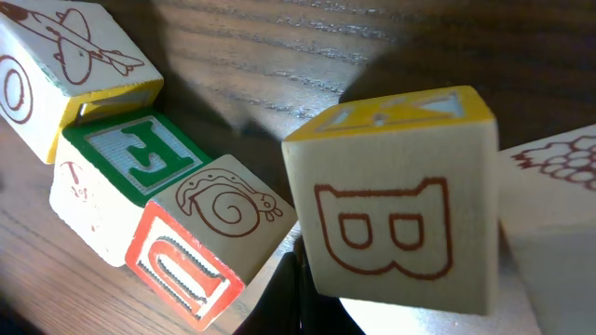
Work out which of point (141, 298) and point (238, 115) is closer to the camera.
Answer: point (238, 115)
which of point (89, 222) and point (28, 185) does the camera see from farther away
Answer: point (28, 185)
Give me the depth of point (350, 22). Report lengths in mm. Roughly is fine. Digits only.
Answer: 64
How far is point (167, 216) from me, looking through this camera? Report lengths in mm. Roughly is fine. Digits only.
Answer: 70
